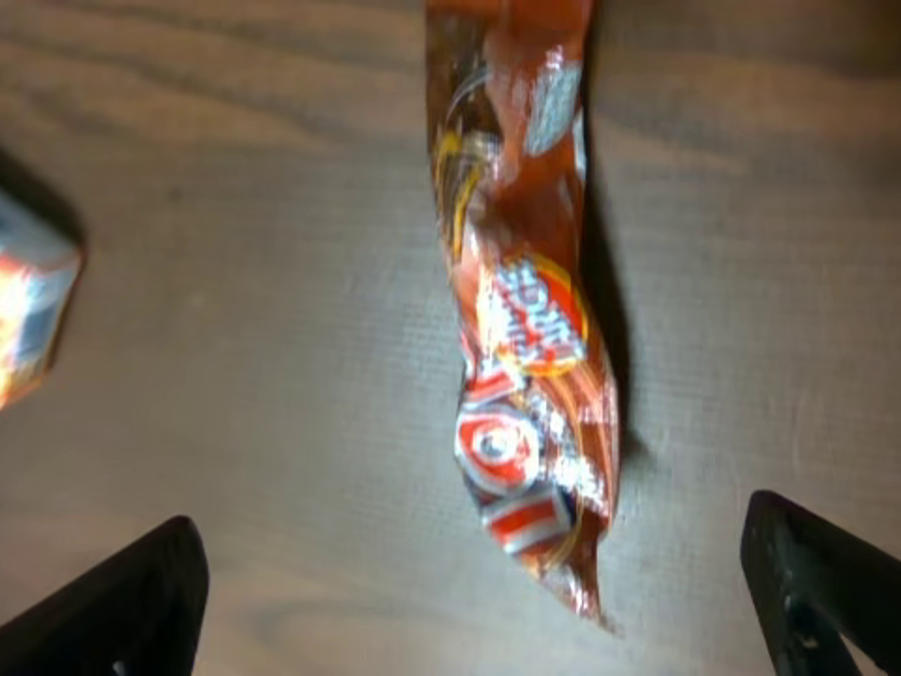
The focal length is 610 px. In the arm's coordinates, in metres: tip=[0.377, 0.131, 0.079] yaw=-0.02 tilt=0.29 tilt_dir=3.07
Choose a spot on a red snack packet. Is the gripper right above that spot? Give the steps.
Red snack packet: pixel (539, 429)
Spot straight below the gripper: (532, 377)
Gap right in the picture ≈ 0.002 m
Gap up in the picture ≈ -0.015 m
Picture right, in the arm's axes = (cos(yaw), sin(yaw)) = (cos(-0.02), sin(-0.02)) = (1.000, -0.020)
Picture up, in the arm's axes = (-sin(yaw), cos(yaw)) = (0.020, 1.000)
Move = gap right × picture right + gap up × picture up = 0.002 × (1.000, -0.020) + (-0.015) × (0.020, 1.000) = (0.002, -0.015) m
Goal = tip + move = (0.377, 0.131) + (0.002, -0.015) = (0.379, 0.116) m
Distance to move = √(0.002² + (-0.015)²) = 0.015 m
Lined up (within 0.02 m)? 0.015 < 0.02, so yes
